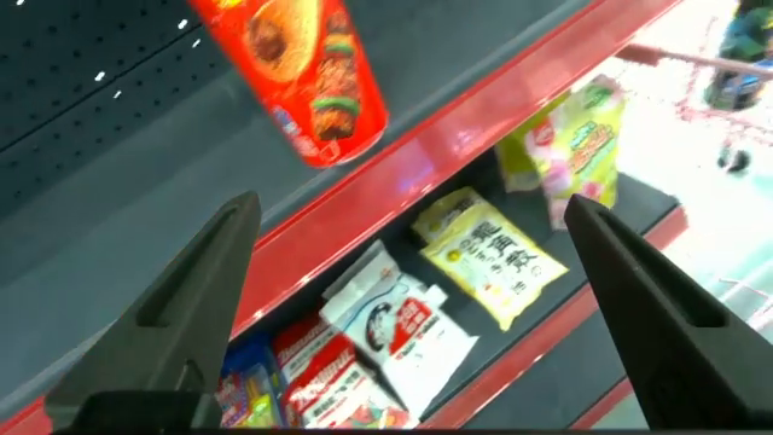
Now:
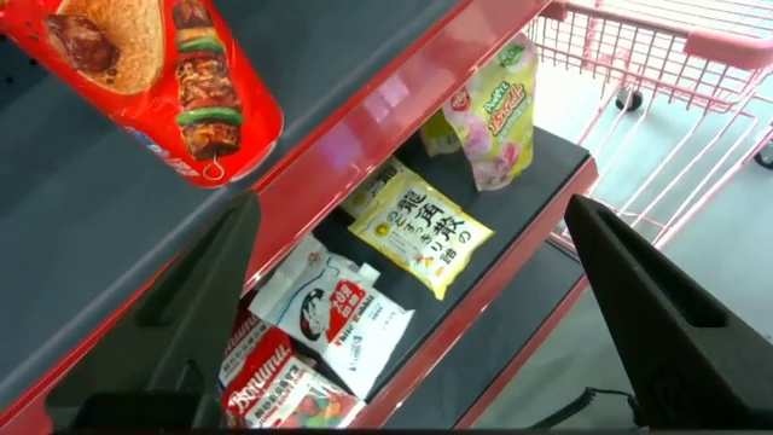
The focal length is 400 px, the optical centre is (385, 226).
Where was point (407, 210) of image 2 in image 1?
[480, 240]
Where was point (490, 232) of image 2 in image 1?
[564, 269]
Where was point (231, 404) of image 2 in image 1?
[293, 399]
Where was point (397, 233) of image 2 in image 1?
[468, 261]
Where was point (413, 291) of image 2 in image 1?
[479, 318]
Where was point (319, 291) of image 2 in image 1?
[387, 305]
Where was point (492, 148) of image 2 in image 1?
[572, 185]
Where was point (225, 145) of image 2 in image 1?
[342, 130]
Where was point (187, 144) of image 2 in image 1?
[315, 125]
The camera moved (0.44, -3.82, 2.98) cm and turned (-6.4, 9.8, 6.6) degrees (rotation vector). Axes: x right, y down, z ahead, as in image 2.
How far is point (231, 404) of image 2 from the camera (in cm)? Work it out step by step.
Same point in image 1: (293, 399)
Lens distortion: small
Corrected for the turn = (293, 399) rotated by (6.4, -9.8, -6.6) degrees = (242, 369)
Parallax in y = 369 - 404 = -35 px
Pixels from centre = 369 - 226 = 143 px
Depth = (focal length × move down - pixels from centre × move ahead) / parallax = (400 × (-3.82) - 143 × 2.98) / (-35) = (-1528 - 426.14) / (-35) = -1954.14 / (-35) = 55.8 cm
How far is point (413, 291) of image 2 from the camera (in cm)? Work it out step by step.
Same point in image 1: (479, 318)
Lens distortion: small
Corrected for the turn = (479, 318) rotated by (6.4, -9.8, -6.6) degrees = (415, 263)
Parallax in y = 263 - 291 = -28 px
Pixels from centre = 263 - 226 = 37 px
Depth = (focal length × move down - pixels from centre × move ahead) / parallax = (400 × (-3.82) - 37 × 2.98) / (-28) = (-1528 - 110.26) / (-28) = -1638.26 / (-28) = 58.5 cm
